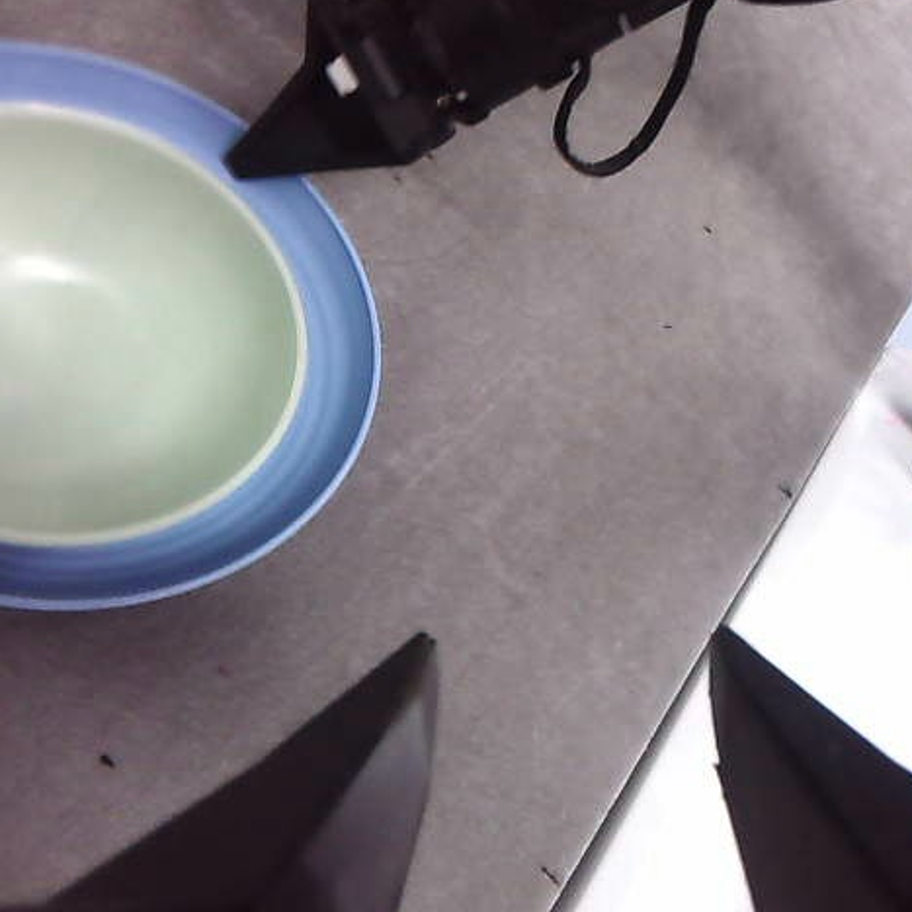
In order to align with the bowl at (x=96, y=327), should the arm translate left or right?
Left.
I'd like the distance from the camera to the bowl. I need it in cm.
Around 31.5 centimeters.
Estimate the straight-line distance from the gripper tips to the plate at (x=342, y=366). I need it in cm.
Around 23.3 centimeters.
